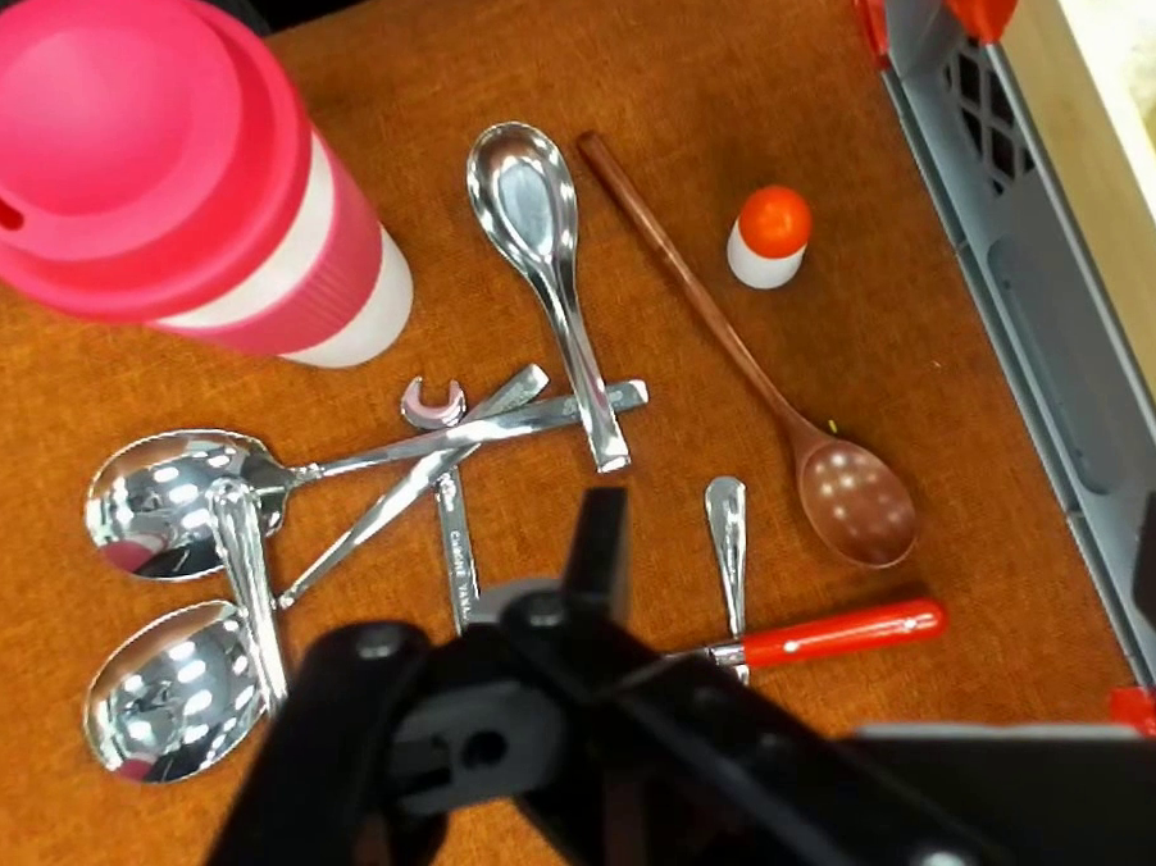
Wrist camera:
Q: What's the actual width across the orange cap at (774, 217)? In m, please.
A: That'd be about 0.028 metres.
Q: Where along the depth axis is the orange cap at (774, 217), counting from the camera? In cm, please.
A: Maybe 36.1 centimetres.
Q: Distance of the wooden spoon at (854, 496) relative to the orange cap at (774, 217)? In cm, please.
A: Close to 12.0 centimetres.
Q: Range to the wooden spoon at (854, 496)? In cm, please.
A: It's 39.4 centimetres away.
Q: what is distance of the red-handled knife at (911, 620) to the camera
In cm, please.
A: It's about 38.1 centimetres away.
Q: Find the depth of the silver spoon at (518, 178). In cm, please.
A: Depth: 39.8 centimetres.
